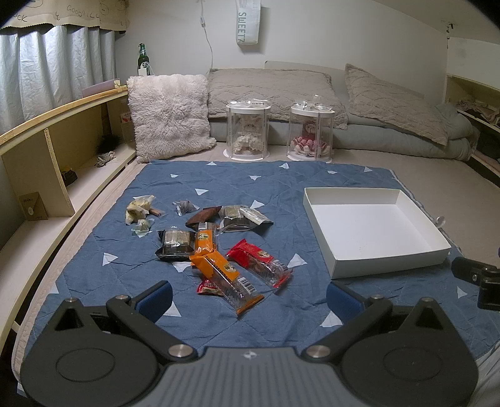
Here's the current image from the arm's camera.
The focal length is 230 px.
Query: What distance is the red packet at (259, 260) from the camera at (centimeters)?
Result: The distance from the camera to the red packet at (259, 260) is 43.2 cm.
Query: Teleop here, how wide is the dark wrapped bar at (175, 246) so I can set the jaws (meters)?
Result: A gripper closing on the dark wrapped bar at (175, 246) needs an opening of about 0.066 m.
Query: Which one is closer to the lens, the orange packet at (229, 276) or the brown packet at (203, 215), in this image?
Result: Out of the orange packet at (229, 276) and the brown packet at (203, 215), closest to the camera is the orange packet.
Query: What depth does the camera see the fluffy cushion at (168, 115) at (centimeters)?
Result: The camera is separated from the fluffy cushion at (168, 115) by 80.6 cm.
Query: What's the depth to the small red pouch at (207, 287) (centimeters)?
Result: In camera coordinates, the small red pouch at (207, 287) has a depth of 38.8 cm.
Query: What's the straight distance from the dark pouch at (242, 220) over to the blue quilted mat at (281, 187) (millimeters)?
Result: The segment joining the dark pouch at (242, 220) and the blue quilted mat at (281, 187) has a length of 221 mm.
